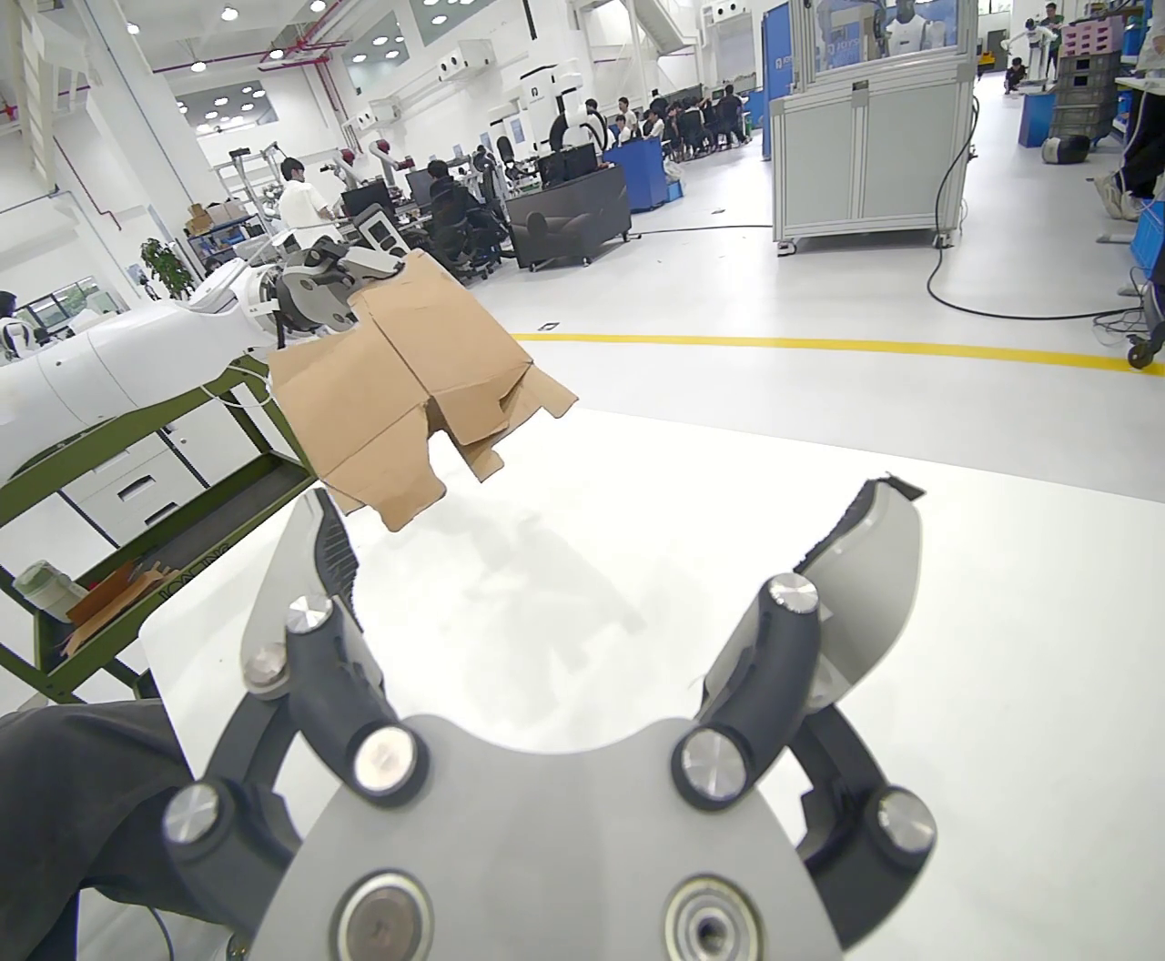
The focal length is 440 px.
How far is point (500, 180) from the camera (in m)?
3.906
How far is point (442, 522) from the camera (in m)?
0.558
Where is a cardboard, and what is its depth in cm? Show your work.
Location: (426, 361)
Edge pixels: (312, 465), (501, 327)
Span in pixels = sqrt((501 - 312)**2 + (465 - 327)**2) = 234 px
Real span ~ 15.9 cm
Depth = focal length * real span / span in pixels = 440 * 15.9 / 234 = 29.9 cm
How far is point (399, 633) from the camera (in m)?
0.442
